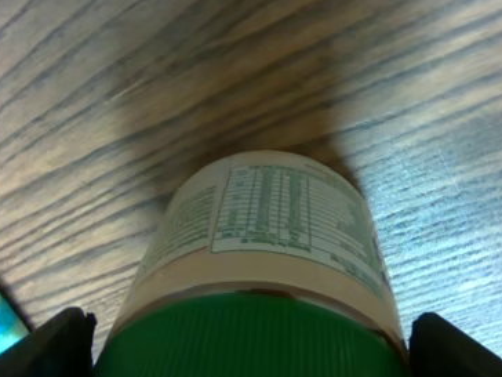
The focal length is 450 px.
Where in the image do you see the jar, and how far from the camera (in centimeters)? 275,234, 9.1 cm
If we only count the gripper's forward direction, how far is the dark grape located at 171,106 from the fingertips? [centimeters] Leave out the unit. Not in view.
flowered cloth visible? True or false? False.
